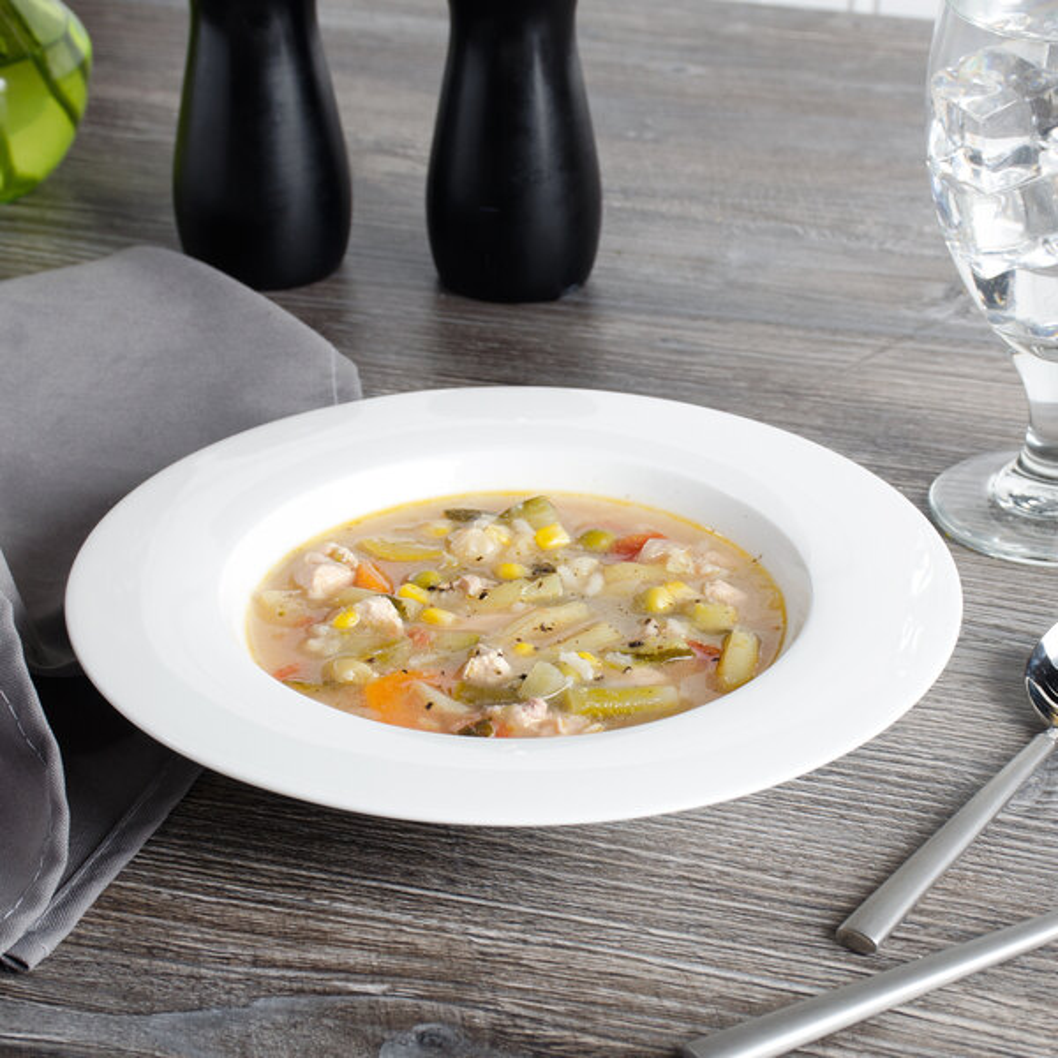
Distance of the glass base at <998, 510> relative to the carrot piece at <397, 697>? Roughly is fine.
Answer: ~0.22 m
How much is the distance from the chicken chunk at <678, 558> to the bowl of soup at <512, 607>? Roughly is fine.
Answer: ~0.05 m
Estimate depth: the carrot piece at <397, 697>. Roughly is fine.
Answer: ~0.59 m
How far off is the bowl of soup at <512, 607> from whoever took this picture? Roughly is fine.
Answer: ~0.63 m
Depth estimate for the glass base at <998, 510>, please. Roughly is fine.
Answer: ~0.70 m
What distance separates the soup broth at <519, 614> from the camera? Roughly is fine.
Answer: ~0.62 m
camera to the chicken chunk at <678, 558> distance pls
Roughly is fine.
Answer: ~0.64 m
